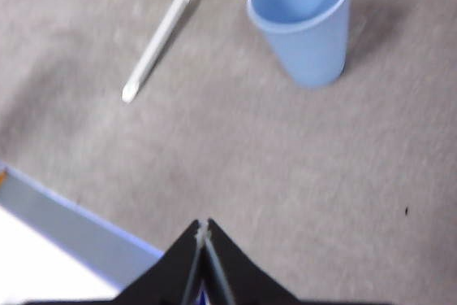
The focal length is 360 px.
Check: the cup brush at [158, 33] lies to the left of the end effector?
Answer:
yes
How far past the fingertips, in the pointing direction, is the cup brush at [158, 33], in inches? Just the number.
Answer:
15.8
For the gripper to line up with the cup brush at [158, 33], what vertical move in the gripper frame is needed, in inches?
Answer:
up by 2.0
